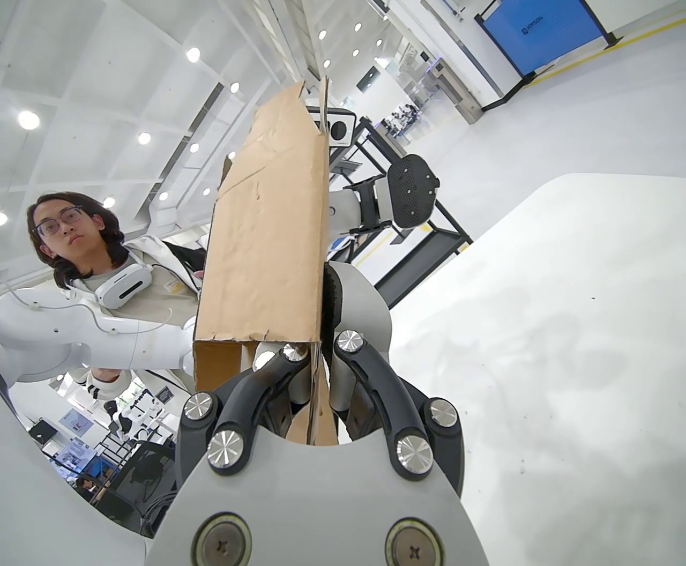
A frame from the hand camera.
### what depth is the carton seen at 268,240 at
11.2 centimetres

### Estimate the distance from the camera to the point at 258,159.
13.1 centimetres

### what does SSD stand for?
solid-state drive

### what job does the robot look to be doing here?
gripping a cardboard box

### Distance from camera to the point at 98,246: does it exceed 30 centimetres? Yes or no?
Yes

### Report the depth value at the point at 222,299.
11.5 centimetres

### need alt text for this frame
A robot gripper holds a piece of brown cardboard in a bright white lab while a person with glasses looks on.

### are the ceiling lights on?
yes, they're lit

